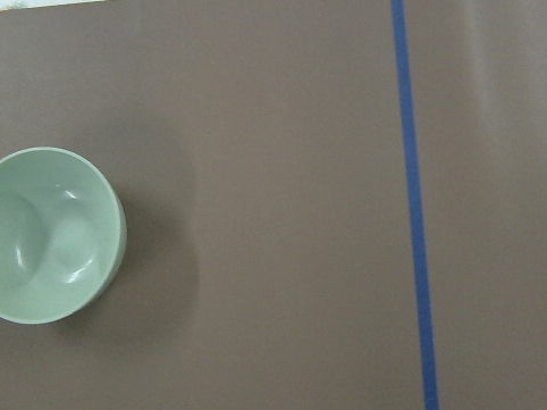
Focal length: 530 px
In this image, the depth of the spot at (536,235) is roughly 0.408 m.
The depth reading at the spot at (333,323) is 0.413 m.
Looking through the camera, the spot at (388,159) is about 0.431 m away.
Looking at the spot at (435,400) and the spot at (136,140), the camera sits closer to the spot at (435,400).
